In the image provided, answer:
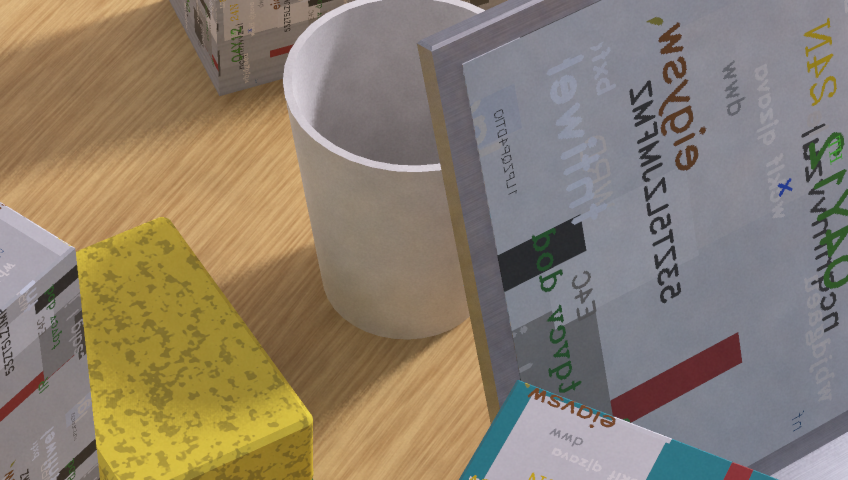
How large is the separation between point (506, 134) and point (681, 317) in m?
0.106

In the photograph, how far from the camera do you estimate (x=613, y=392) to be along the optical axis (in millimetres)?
863

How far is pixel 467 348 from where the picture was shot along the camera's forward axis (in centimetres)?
96.9

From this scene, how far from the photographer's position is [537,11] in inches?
31.10

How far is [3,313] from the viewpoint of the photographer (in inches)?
28.79

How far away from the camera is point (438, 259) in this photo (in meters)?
0.932

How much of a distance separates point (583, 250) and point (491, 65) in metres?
0.077

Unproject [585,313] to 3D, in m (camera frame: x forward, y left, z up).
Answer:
(0.844, -0.051, -0.023)

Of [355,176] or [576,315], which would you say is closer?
[576,315]

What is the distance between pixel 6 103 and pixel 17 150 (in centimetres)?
2.6

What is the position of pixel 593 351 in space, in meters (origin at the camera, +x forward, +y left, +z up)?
(0.851, -0.054, -0.035)

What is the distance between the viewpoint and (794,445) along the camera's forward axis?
3.018 ft

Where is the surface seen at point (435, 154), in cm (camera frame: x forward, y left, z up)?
(98.6, -0.4, 3.1)

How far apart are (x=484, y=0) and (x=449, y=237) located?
7.02 inches

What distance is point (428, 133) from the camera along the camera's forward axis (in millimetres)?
981

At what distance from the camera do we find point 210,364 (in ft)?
2.979

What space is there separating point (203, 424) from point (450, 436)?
0.319 ft

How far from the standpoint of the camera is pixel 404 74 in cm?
96.5

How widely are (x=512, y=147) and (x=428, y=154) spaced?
18.6 cm

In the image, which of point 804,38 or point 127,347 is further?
point 127,347
